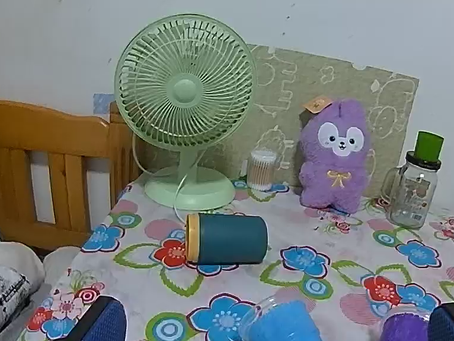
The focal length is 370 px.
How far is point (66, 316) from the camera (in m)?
0.344
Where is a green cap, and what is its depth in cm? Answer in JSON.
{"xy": [426, 147], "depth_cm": 63.5}
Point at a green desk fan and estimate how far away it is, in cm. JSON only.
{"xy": [185, 107], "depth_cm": 51.1}
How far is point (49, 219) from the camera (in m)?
0.795
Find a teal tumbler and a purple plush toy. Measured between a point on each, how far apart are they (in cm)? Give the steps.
Teal tumbler: at (228, 238), depth ~ 47.6 cm
Purple plush toy: at (333, 155), depth ~ 67.7 cm
Offset in the image plane ~ 21.7 cm
Depth offset = 67.7 - 47.6 = 20.1 cm
Total distance = sqrt(offset in the image plane**2 + depth offset**2) = sqrt(21.7**2 + 20.1**2) = 29.6 cm
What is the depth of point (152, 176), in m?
0.683
